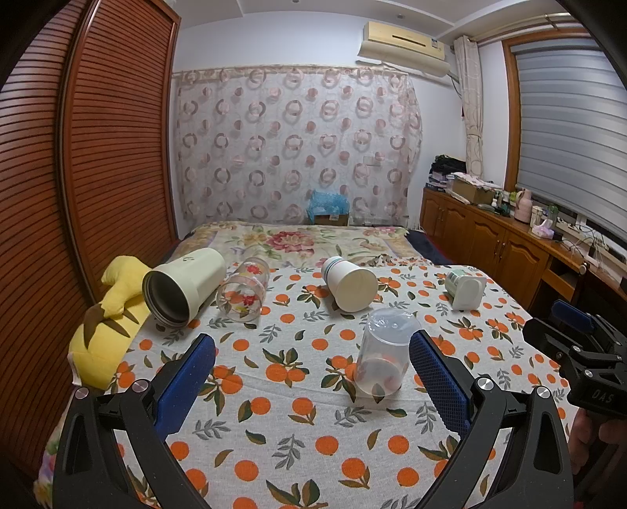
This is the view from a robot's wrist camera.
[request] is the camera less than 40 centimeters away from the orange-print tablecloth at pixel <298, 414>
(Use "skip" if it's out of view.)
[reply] yes
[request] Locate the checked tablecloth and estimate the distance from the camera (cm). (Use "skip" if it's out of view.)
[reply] skip
